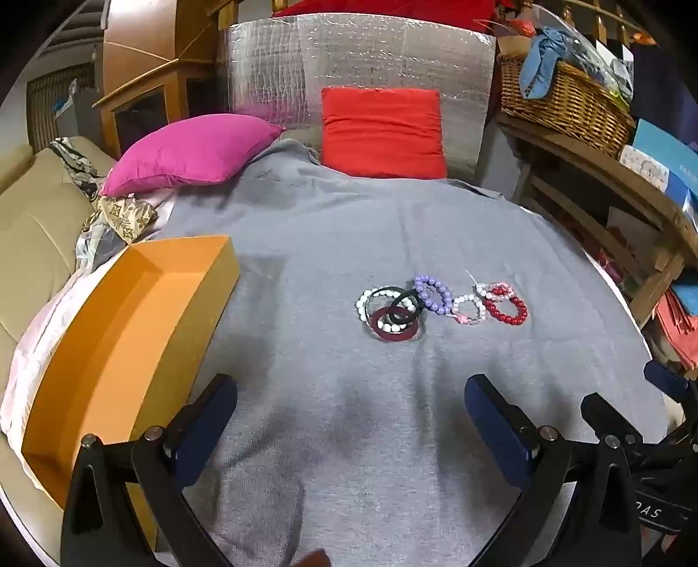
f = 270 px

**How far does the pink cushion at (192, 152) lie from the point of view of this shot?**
Maybe 39.9 centimetres.

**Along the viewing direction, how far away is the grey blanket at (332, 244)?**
About 40.2 centimetres from the camera.

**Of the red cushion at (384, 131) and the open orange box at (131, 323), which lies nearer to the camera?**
The open orange box, I think.

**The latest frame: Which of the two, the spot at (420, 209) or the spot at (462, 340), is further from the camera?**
That's the spot at (420, 209).

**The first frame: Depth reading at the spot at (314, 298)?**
It's roughly 32.0 centimetres from the lens.

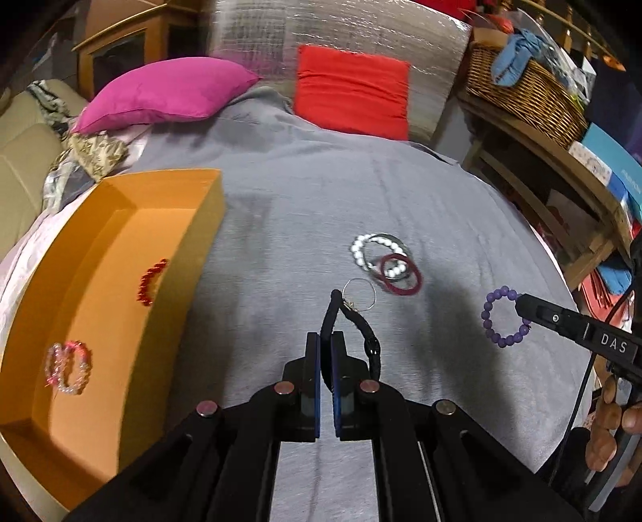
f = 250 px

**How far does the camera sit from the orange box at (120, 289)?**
19.9 centimetres or so.

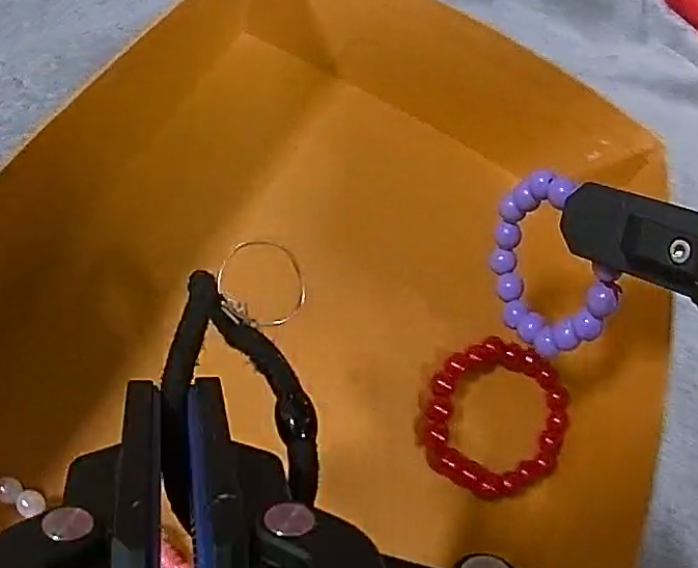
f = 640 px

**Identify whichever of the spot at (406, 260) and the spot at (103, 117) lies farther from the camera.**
The spot at (406, 260) is the farther one.

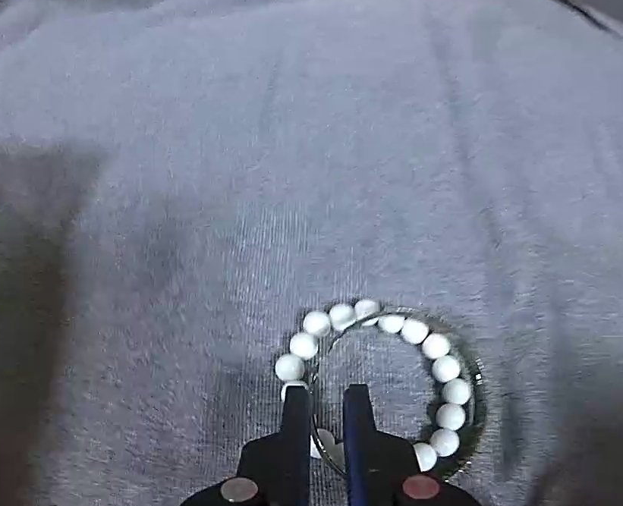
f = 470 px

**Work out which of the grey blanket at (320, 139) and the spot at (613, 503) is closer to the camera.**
Looks like the spot at (613, 503).

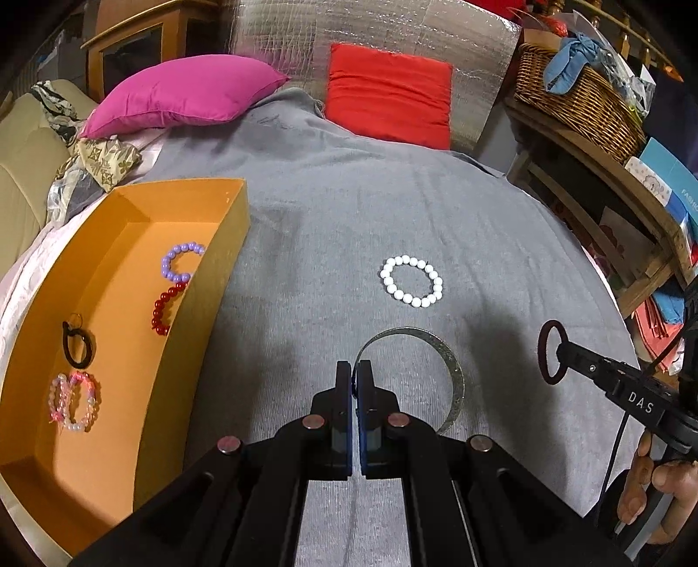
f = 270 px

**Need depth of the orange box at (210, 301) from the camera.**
About 19.5 centimetres.

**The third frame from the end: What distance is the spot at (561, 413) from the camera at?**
23.1 centimetres.

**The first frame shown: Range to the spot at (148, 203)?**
48.3 centimetres or so.

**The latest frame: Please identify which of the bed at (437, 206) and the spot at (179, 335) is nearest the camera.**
Going with the spot at (179, 335).

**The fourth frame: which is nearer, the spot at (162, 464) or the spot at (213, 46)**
That's the spot at (162, 464).

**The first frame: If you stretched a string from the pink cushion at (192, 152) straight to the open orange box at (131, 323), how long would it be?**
They're about 33.9 centimetres apart.

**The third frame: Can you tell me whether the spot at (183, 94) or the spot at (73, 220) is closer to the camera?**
The spot at (73, 220) is nearer.

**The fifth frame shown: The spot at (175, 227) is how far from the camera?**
Depth: 27.1 centimetres.

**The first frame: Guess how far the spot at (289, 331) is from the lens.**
28.5 centimetres or so.

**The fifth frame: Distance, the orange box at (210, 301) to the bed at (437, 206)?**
Looks like 34.6 centimetres.

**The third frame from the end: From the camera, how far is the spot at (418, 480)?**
It's about 20.1 centimetres away.

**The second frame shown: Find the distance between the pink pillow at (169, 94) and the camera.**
Approximately 29.1 centimetres.

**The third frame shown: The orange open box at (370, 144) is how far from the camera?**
It's about 27.2 centimetres away.

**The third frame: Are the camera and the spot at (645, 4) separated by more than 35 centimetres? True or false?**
true

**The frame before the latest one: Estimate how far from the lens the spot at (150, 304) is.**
Close to 16.5 centimetres.

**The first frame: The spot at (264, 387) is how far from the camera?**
It's 23.5 centimetres away.

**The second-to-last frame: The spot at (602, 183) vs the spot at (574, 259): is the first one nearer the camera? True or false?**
false

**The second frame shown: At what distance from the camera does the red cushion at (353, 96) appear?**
That's 63.9 centimetres.

